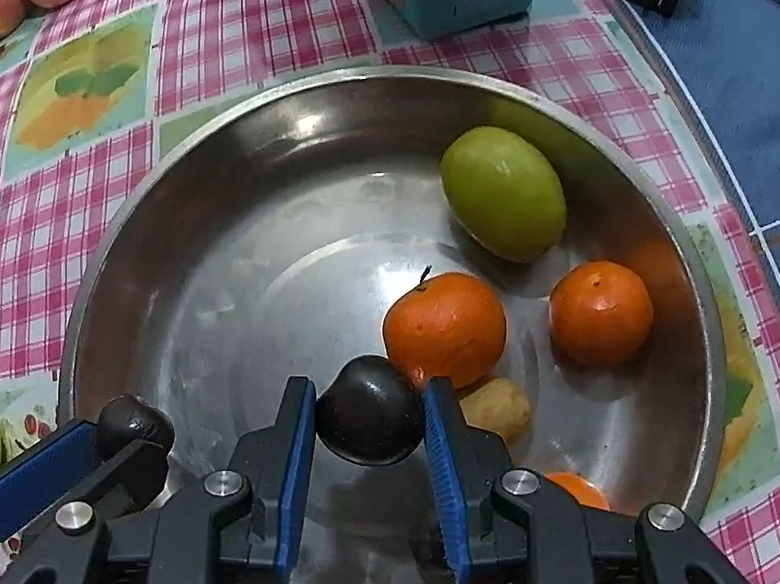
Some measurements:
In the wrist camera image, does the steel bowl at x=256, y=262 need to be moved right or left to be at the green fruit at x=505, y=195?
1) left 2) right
2) right

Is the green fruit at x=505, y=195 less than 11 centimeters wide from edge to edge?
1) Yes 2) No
1) Yes

